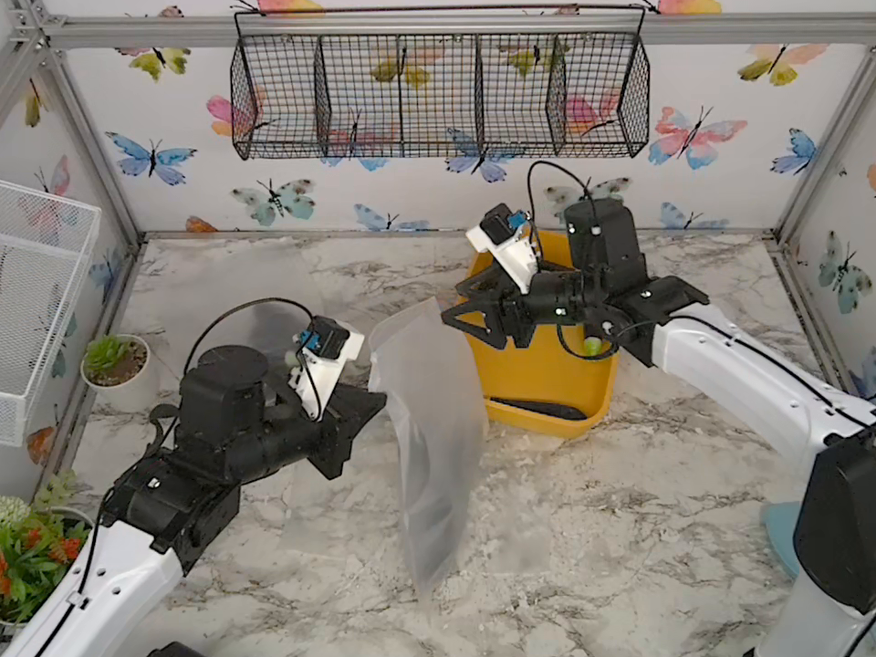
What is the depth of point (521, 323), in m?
0.74
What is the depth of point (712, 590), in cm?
85.1
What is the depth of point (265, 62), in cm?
97.3
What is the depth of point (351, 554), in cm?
87.8
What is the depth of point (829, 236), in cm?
115.6
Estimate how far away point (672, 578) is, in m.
0.86
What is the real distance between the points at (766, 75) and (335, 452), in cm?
86.2
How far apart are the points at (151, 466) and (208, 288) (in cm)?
67.0
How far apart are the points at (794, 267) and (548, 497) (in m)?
0.68
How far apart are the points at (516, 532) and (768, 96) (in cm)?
74.2
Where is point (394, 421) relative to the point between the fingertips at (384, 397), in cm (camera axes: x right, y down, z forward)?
1.1, 2.5, 0.1
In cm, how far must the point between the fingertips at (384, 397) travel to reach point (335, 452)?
11.0
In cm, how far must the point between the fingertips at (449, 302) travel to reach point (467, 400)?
15.8
